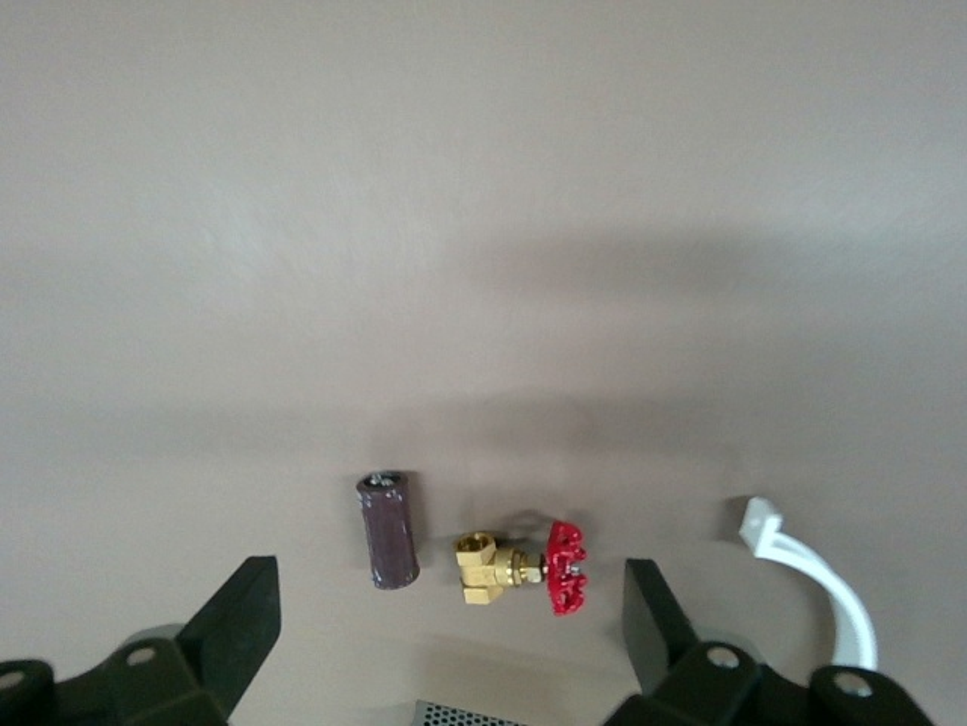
- 1 cm of clearance, enough for the capacitor?
A. Yes
B. No
- B
- Can u tell how long the capacitor is
A. 12.3 cm
B. 6.6 cm
C. 3.6 cm
D. 1.9 cm
- B
- What's the camera depth reading for the capacitor?
A. 12.7 cm
B. 33.0 cm
C. 20.5 cm
D. 53.2 cm
- B
- Depth of the red wheel from the viewer?
A. 6.2 cm
B. 18.4 cm
C. 31.7 cm
D. 10.7 cm
- C
